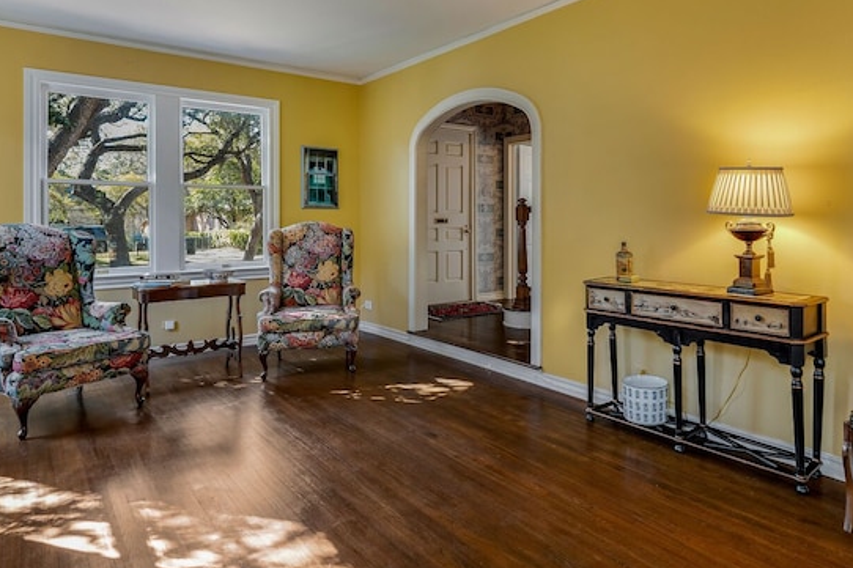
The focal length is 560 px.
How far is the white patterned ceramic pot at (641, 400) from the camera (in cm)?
319.3
